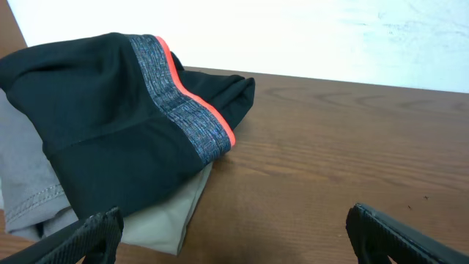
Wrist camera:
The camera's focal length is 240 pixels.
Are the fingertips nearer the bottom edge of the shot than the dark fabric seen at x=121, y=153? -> yes
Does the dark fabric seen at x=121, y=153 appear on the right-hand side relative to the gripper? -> no
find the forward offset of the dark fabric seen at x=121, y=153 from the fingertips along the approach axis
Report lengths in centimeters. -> ~9.4 centimeters
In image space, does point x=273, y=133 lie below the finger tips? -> no
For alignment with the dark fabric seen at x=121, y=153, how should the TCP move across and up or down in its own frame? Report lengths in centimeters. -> 9.3 centimeters left, 2.8 centimeters down
